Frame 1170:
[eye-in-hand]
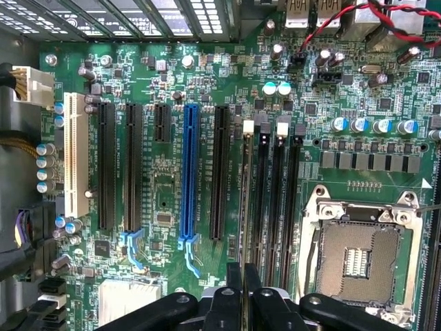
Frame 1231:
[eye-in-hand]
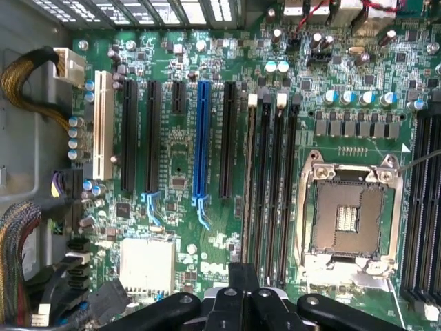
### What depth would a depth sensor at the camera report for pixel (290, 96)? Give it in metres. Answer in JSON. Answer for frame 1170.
{"estimate_m": 0.180}

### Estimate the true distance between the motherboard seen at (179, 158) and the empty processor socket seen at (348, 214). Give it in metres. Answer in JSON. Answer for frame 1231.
{"estimate_m": 0.142}

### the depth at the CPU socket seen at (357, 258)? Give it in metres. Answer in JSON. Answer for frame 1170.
{"estimate_m": 0.184}

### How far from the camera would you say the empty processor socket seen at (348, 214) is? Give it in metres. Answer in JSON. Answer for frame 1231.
{"estimate_m": 0.211}

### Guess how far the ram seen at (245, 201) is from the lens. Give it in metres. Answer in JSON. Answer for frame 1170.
{"estimate_m": 0.187}

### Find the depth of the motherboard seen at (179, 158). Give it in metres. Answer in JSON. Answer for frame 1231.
{"estimate_m": 0.225}

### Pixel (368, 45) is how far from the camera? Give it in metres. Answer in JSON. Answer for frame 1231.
{"estimate_m": 0.202}

